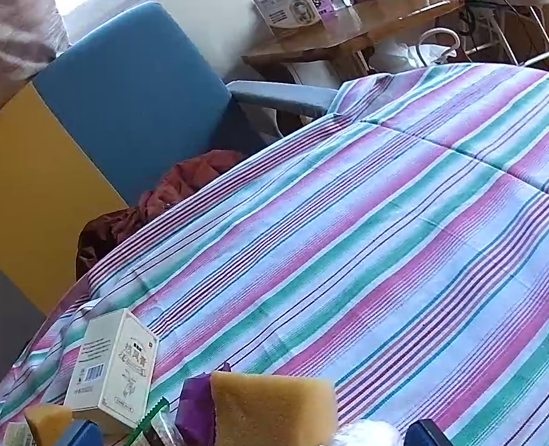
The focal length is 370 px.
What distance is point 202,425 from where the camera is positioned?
198mm

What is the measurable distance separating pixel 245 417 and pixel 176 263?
243 millimetres

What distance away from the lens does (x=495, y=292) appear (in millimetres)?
212

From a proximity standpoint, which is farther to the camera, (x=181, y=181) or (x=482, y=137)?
(x=181, y=181)

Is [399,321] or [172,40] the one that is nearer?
[399,321]

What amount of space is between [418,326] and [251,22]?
4.024 ft

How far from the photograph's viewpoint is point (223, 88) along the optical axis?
0.894 m

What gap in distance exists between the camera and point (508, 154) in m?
0.304

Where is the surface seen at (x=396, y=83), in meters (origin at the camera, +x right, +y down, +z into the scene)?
(0.188, -0.226, 0.527)

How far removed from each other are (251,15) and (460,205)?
1144 millimetres

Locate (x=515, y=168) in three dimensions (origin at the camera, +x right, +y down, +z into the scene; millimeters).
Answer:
(222, -65, 288)

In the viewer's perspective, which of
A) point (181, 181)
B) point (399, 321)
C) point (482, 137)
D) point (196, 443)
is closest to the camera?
point (196, 443)

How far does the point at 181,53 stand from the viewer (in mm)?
845

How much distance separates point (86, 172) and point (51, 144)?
0.122m

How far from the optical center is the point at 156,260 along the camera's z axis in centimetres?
40.6

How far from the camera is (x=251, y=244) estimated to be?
367 millimetres

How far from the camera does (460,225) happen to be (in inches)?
10.54

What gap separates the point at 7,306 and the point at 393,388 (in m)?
1.009

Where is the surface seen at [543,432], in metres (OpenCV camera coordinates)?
(0.147, 0.098, 0.132)

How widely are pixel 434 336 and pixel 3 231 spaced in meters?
0.968

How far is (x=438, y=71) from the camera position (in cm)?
50.8

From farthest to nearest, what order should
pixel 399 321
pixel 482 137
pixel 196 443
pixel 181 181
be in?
pixel 181 181 → pixel 482 137 → pixel 399 321 → pixel 196 443

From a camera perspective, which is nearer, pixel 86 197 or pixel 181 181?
pixel 181 181
